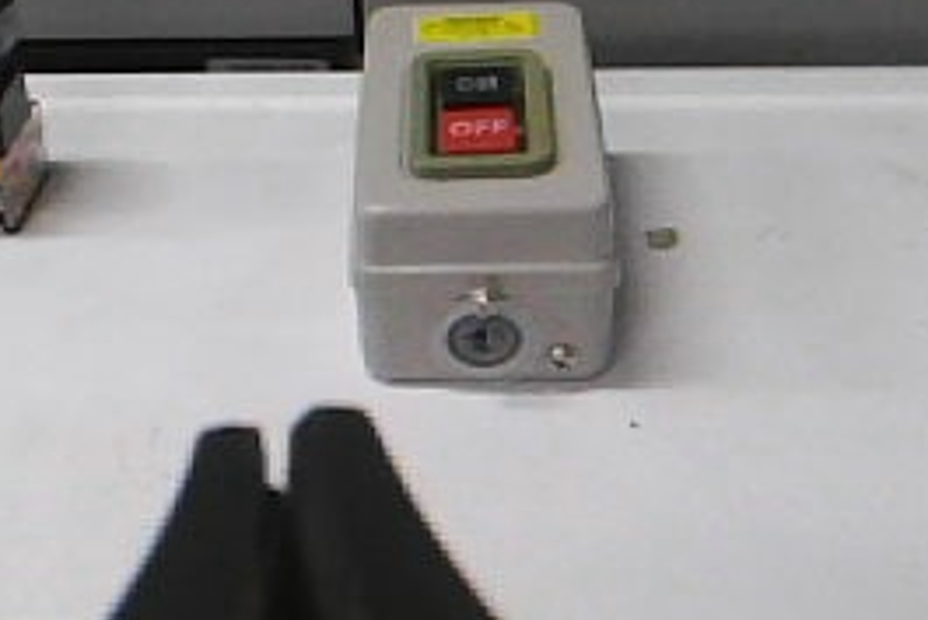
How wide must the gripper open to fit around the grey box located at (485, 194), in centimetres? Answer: about 5.6 centimetres
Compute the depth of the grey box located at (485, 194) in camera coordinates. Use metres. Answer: about 0.373 metres
